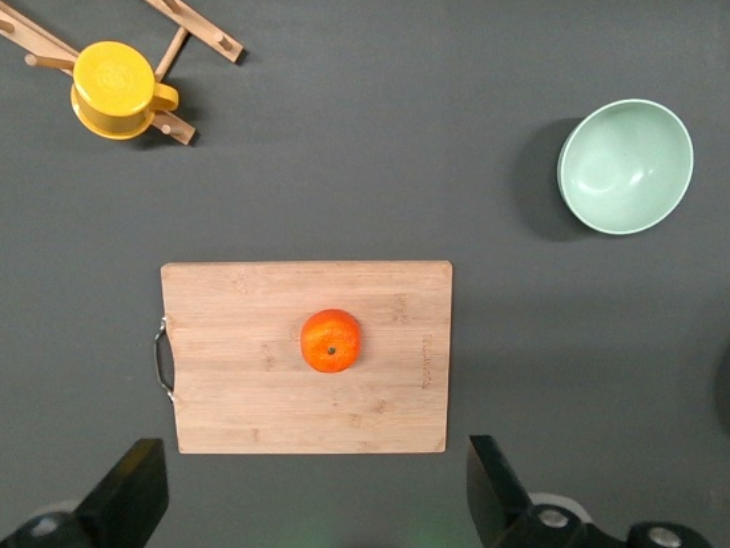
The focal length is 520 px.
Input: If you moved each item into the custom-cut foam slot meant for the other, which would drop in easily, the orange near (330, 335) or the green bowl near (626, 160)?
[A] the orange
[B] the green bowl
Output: [A] the orange
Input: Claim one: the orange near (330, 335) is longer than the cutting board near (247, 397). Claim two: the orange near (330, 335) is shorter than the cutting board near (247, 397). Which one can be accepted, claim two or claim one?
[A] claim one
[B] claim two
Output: [B] claim two
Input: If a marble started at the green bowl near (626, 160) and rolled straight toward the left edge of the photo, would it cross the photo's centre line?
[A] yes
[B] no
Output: [A] yes
